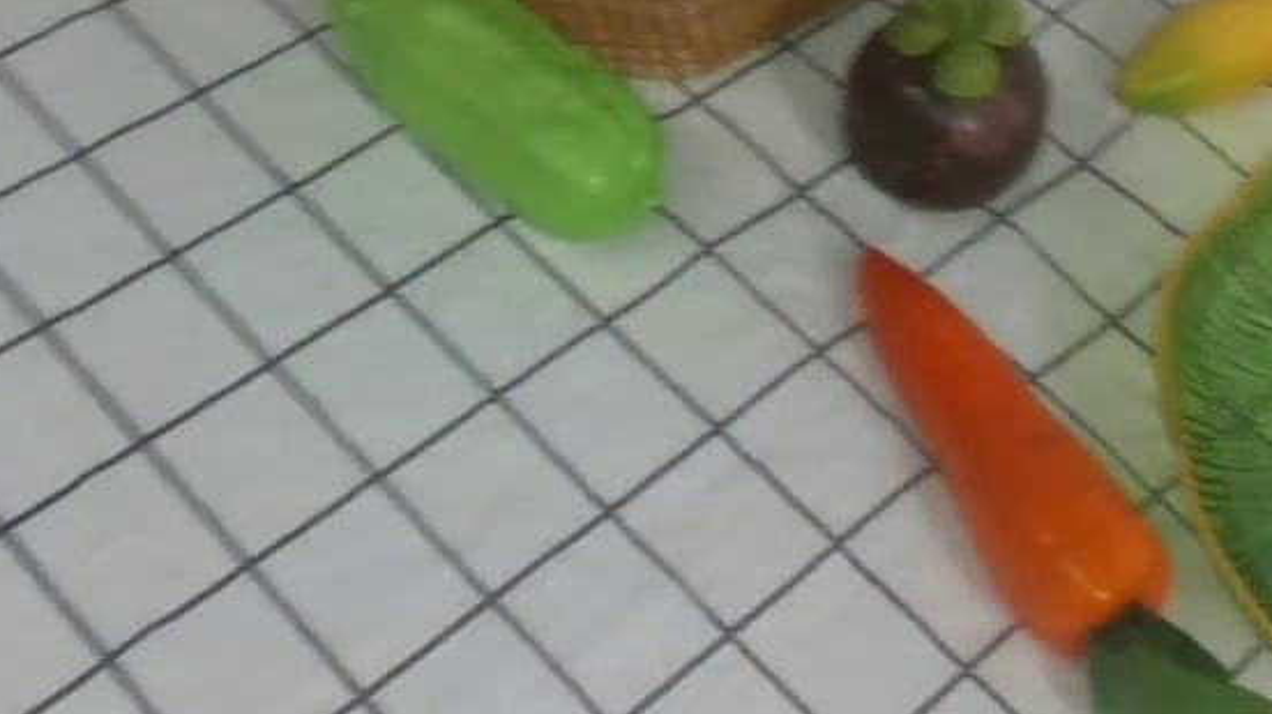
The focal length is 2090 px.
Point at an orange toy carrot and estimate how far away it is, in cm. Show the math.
Location: (1072, 553)
Edges: (1005, 604), (1134, 504)
Span in pixels = sqrt((1134 - 1005)**2 + (604 - 504)**2) = 163 px
Physical span ~ 4.2 cm
Depth = focal length * physical span / span in pixels = 2090 * 4.2 / 163 = 53.9 cm
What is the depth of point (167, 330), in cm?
58.0
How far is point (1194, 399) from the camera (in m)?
0.591
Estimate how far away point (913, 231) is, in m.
0.635
